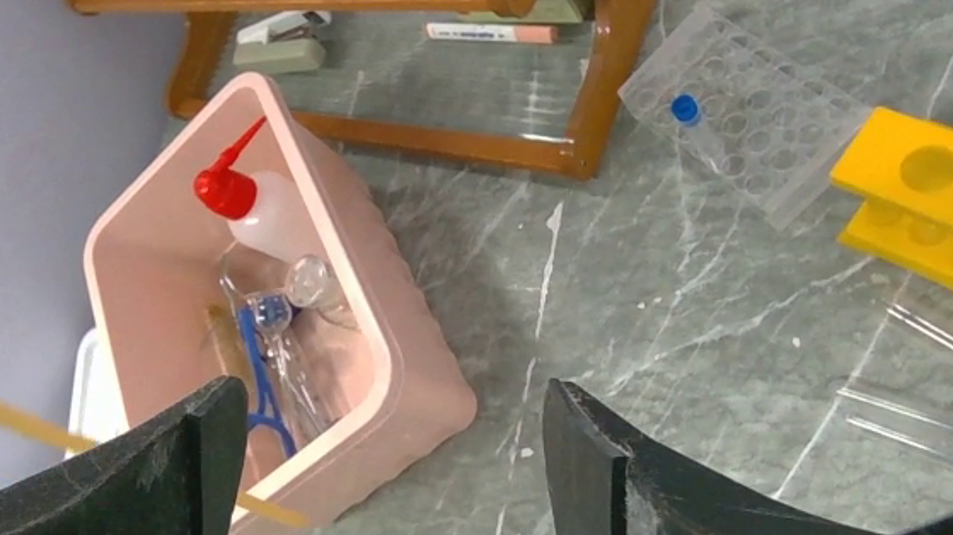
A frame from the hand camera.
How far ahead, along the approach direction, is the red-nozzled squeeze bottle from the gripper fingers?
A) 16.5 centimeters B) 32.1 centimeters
B

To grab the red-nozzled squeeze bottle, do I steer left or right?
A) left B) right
A

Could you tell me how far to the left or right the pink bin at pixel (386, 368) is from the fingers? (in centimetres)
Left 1.4 centimeters

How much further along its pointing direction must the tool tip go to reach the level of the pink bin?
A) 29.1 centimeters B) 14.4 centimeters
B

